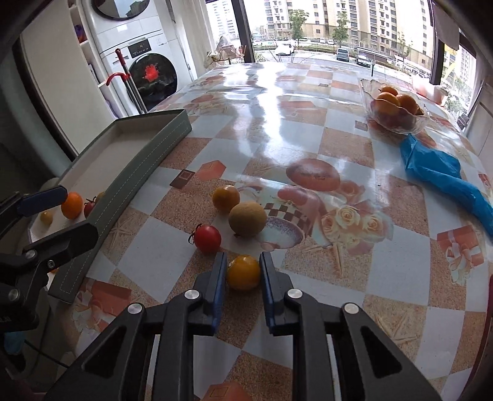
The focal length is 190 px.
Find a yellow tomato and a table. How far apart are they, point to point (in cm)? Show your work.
Yellow tomato: pixel (243, 272), depth ~ 10.8 cm
Table: pixel (308, 130), depth ~ 21.1 cm
Gap in the image plane ~ 16.1 cm
Depth gap = 21.1 - 10.8 = 10.3 cm
Total distance = sqrt(gap in the image plane**2 + depth gap**2) = sqrt(16.1**2 + 10.3**2) = 19.1 cm
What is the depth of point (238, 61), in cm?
131.0
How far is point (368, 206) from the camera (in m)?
0.138
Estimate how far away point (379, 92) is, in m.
0.208
